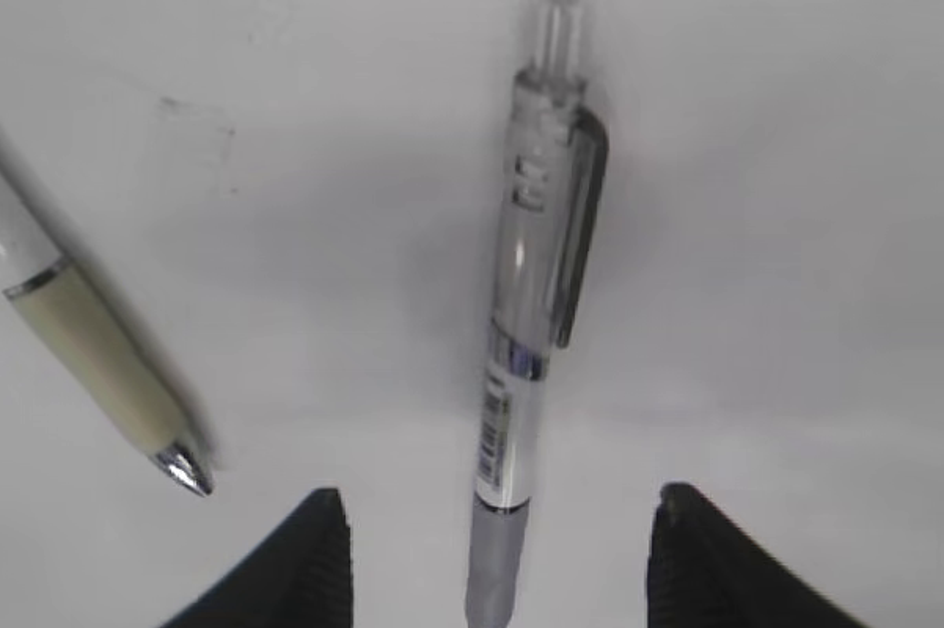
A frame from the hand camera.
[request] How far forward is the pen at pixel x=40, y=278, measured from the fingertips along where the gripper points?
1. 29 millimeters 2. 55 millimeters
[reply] 1.
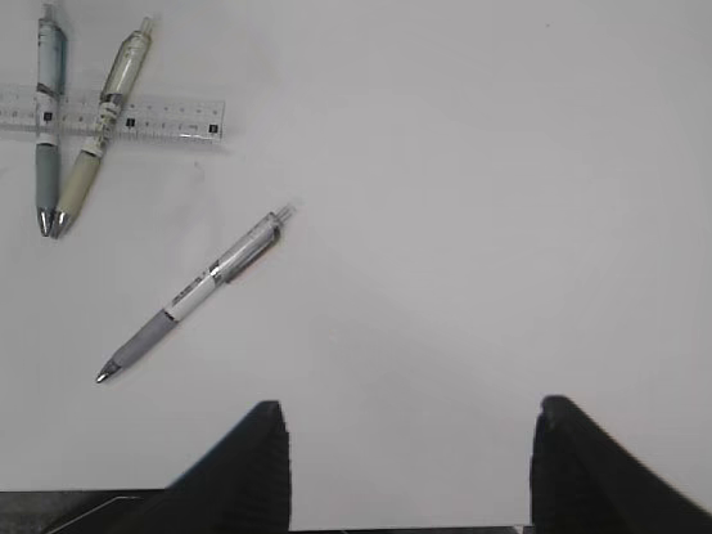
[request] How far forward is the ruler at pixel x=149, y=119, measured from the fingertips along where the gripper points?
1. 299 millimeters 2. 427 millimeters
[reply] 1.
